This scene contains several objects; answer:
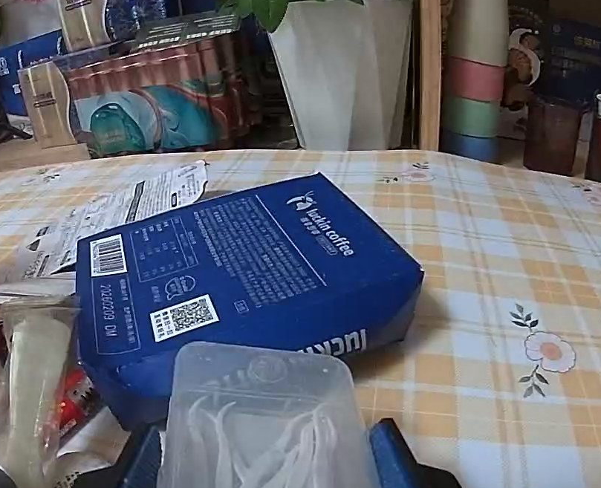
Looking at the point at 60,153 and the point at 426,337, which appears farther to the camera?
the point at 60,153

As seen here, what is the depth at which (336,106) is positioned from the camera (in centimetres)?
48.9

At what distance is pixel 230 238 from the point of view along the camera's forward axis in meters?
0.232

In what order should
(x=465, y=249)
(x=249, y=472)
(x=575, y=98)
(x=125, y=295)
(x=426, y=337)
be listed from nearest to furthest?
(x=249, y=472), (x=125, y=295), (x=426, y=337), (x=465, y=249), (x=575, y=98)

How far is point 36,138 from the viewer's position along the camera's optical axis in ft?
2.560

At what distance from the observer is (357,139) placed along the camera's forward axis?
0.509m

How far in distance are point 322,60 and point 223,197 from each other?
26.3 centimetres

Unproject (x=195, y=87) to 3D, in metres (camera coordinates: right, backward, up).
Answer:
(-0.115, -0.489, 0.180)

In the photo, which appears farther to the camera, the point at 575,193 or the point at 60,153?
the point at 60,153

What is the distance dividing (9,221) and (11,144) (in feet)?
2.005

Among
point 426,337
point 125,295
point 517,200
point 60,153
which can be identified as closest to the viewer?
point 125,295

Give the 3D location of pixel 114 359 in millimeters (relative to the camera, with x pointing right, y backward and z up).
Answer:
(-72, -162, -43)

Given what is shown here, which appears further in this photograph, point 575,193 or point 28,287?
point 575,193

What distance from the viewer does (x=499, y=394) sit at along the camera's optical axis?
7.32 inches

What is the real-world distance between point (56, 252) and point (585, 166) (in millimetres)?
576

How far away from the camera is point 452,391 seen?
7.49 inches

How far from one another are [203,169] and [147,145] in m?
0.260

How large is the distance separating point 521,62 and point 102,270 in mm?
607

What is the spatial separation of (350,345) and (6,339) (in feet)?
0.465

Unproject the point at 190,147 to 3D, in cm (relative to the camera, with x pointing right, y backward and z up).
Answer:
(-12.7, -52.4, 11.7)

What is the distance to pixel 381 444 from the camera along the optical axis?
108 mm

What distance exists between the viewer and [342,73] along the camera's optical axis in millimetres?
465

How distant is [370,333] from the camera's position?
187 mm
